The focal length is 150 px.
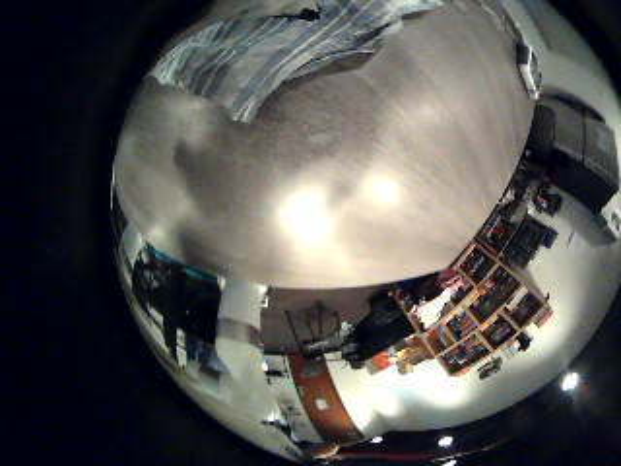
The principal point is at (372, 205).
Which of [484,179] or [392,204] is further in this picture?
[484,179]

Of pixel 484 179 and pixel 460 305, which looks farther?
pixel 460 305

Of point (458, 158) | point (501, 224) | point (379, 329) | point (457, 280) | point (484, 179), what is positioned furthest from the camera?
point (379, 329)

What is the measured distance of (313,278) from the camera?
0.215 m

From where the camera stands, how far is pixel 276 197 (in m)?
0.139

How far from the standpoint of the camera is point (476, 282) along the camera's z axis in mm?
1365

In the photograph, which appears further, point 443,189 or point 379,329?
point 379,329

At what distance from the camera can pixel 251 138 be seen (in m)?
0.103

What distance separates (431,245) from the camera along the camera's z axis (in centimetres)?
31.6

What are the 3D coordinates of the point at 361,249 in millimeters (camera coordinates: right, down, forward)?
(-17, 71, 227)

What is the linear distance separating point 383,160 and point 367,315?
9.458 feet

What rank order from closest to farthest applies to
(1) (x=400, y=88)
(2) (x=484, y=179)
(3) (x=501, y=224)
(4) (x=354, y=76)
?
(4) (x=354, y=76) < (1) (x=400, y=88) < (2) (x=484, y=179) < (3) (x=501, y=224)

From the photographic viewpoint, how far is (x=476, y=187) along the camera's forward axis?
290mm

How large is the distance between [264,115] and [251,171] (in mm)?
56

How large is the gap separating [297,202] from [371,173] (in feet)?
0.302

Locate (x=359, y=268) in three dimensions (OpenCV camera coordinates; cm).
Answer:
(-2.3, 11.5, 24.9)

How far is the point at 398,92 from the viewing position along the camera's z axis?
0.449 ft

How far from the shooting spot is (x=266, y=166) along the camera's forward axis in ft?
0.398

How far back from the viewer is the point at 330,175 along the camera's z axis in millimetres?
154

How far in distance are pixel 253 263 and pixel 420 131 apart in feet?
0.946

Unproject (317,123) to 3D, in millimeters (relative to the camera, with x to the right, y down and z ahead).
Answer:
(-53, -79, 124)

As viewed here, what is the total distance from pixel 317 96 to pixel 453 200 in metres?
0.283

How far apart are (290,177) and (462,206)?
334mm
